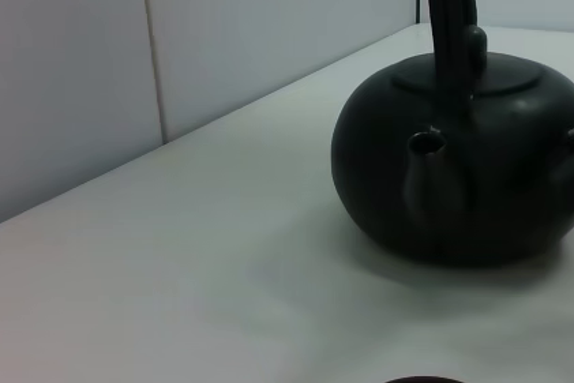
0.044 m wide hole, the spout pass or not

yes

